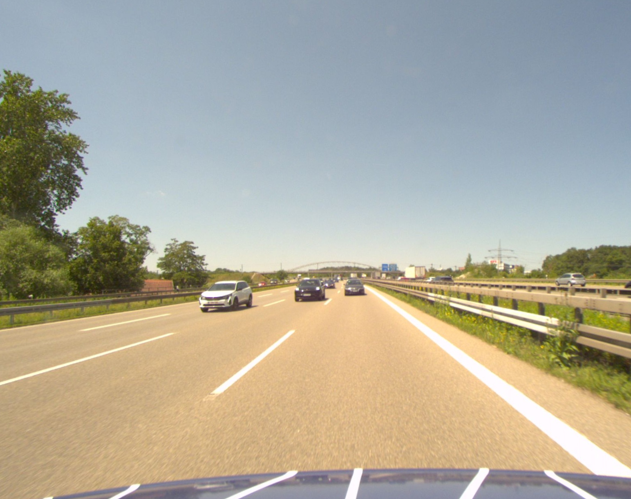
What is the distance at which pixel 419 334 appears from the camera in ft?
33.0

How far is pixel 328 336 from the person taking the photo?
418 inches

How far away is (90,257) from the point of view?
198 ft

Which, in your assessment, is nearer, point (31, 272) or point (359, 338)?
point (359, 338)

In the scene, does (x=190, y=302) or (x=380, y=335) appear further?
(x=190, y=302)

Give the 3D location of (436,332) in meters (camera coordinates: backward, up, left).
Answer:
(-10.35, -2.43, -3.59)

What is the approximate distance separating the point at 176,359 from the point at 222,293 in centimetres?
1196

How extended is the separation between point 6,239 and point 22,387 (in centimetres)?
4251

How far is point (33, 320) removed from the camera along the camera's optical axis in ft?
59.4

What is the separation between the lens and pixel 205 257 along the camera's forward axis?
82.7 meters

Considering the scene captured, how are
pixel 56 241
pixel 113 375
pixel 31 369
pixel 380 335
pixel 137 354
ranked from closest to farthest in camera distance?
pixel 113 375
pixel 31 369
pixel 137 354
pixel 380 335
pixel 56 241

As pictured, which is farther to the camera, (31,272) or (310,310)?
(31,272)

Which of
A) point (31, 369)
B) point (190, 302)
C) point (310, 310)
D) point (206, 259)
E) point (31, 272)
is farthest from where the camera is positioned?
point (206, 259)

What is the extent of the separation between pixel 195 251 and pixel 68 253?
91.7 ft

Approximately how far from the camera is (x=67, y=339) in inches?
497

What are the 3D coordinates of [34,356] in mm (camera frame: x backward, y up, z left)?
(-9813, -2669, 6782)

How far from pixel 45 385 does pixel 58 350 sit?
4212mm

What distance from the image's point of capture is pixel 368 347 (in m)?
8.59

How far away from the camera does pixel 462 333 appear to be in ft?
31.8

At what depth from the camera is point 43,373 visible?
25.5 feet

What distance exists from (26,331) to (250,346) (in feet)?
35.4

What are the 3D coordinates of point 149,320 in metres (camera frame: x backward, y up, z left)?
(-17.86, -3.32, 7.43)

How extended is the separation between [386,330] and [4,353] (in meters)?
10.3
